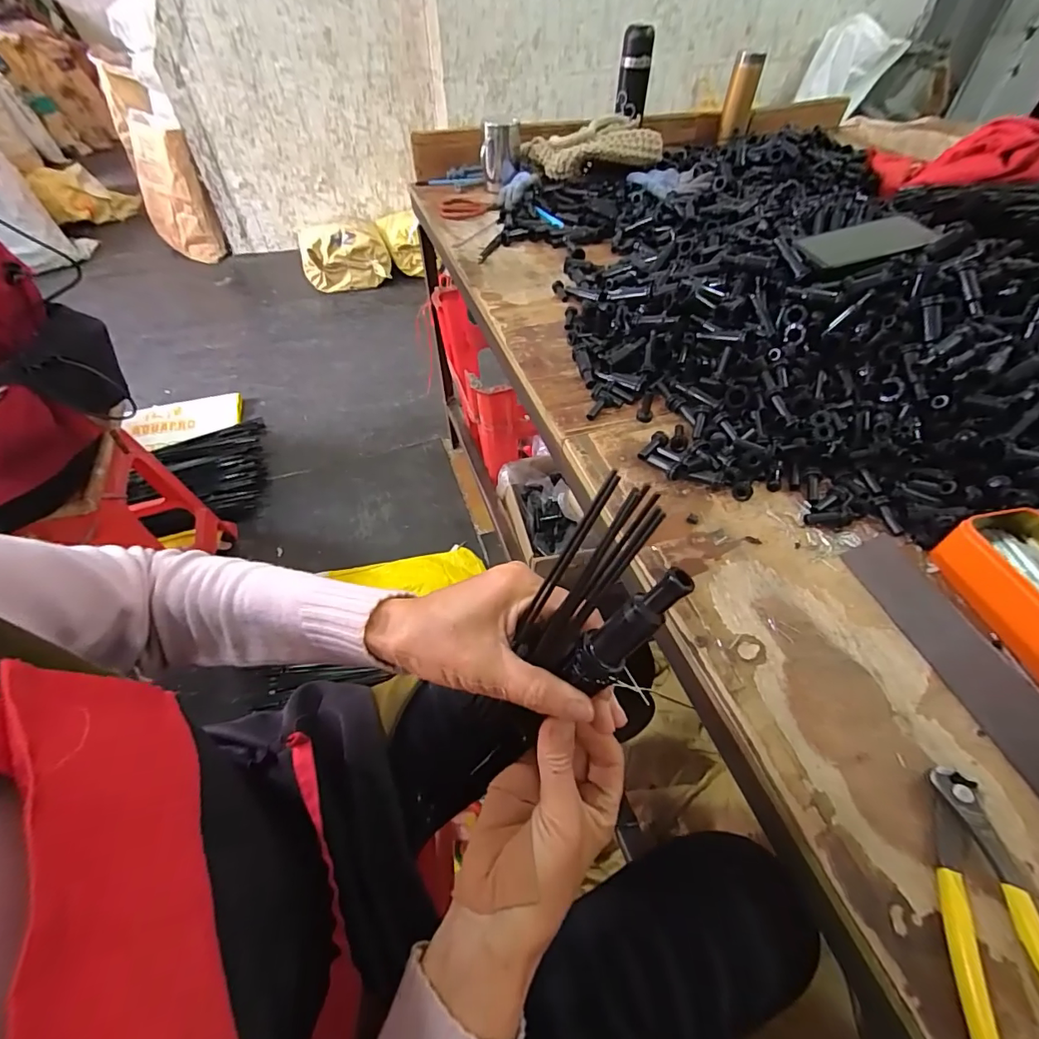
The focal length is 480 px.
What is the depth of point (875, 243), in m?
0.58
